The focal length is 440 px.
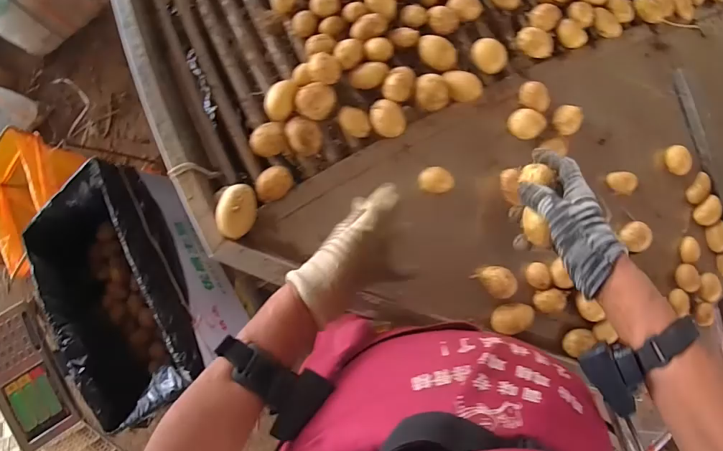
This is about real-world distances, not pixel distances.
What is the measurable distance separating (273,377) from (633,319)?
0.306m

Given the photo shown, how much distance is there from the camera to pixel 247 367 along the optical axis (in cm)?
33.6

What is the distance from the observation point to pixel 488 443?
257 millimetres

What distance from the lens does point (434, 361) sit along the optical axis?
338 mm

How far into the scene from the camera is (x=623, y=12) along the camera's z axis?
485 millimetres

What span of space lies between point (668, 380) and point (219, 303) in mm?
736

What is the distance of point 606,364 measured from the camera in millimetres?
313

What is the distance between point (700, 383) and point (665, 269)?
303 millimetres

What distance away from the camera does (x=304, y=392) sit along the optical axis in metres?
0.356

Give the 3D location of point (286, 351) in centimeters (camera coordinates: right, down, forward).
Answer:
(-6.7, 10.7, 36.8)

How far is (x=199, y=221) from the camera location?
476mm

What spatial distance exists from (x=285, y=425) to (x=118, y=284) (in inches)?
23.75

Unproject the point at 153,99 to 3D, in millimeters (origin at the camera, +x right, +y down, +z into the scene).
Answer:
(-261, -157, 485)

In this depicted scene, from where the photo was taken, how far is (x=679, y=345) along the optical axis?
280 mm

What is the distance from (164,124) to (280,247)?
20.8cm

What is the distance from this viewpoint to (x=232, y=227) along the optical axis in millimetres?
463

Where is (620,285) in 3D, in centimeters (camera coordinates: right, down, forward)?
(21.5, 4.8, 31.9)
